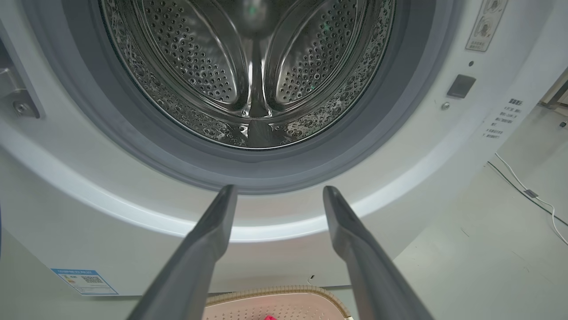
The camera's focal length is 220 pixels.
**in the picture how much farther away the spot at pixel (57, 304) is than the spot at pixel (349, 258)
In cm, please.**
28.7

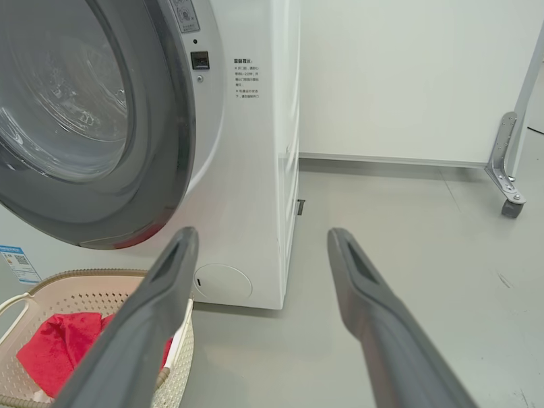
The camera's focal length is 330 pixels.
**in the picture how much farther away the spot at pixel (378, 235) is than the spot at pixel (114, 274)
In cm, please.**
30.2

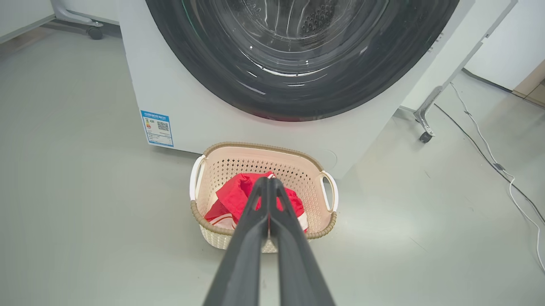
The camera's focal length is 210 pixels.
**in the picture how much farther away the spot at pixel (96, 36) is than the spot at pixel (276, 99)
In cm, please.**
50.8

